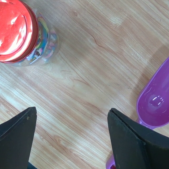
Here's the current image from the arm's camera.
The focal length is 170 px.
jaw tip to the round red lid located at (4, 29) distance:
3.6 in
